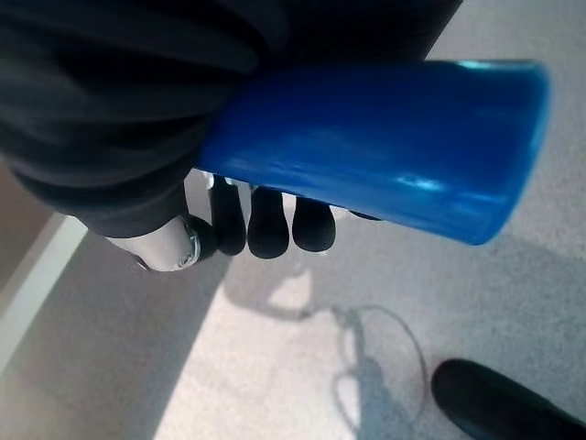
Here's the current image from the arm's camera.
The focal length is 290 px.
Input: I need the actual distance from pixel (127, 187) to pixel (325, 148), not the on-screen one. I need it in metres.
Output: roughly 0.045 metres
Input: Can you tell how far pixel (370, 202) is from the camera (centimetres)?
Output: roughly 6.9 centimetres
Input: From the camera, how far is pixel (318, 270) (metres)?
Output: roughly 0.411 metres
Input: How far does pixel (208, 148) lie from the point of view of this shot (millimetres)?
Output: roughly 83 millimetres
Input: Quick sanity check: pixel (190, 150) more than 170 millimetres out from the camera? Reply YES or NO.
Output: NO
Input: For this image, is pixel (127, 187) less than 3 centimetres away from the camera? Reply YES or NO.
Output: NO
